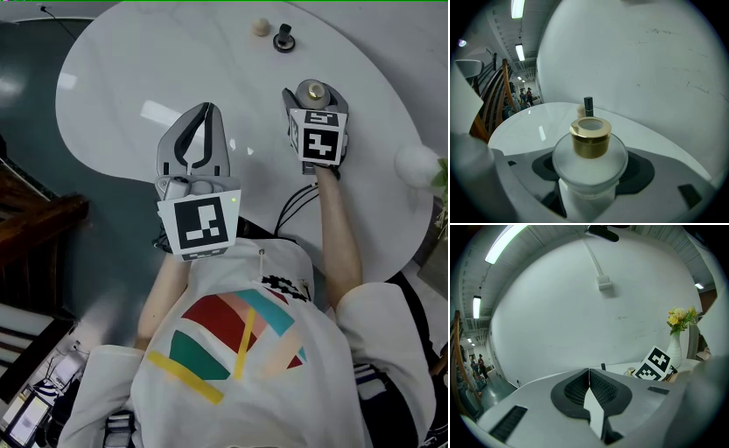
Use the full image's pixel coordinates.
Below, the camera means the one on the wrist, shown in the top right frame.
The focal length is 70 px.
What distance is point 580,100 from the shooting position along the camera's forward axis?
45.3cm

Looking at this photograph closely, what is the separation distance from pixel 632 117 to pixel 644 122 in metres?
0.052

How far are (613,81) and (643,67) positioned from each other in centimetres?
12.1

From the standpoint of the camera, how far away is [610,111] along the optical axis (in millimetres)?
303

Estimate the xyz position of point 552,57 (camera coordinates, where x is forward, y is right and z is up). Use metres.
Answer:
(0.619, -0.485, 0.698)

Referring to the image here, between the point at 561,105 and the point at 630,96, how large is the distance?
41.3cm

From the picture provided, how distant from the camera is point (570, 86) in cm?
49.4

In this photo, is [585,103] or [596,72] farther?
[596,72]

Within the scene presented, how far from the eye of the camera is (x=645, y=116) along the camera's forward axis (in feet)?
0.640

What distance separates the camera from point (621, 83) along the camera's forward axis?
0.722 feet

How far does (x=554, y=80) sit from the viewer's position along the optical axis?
2.534ft

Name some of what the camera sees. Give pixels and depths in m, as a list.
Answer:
- beige ball (580, 110): 0.244 m

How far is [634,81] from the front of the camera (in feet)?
0.606

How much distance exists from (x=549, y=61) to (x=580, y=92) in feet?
2.720

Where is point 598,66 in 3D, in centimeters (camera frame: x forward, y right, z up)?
(26.1, 3.5, 21.0)

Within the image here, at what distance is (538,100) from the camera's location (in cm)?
448.2

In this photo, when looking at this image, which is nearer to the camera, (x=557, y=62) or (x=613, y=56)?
(x=613, y=56)

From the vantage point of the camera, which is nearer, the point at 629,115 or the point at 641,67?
the point at 641,67
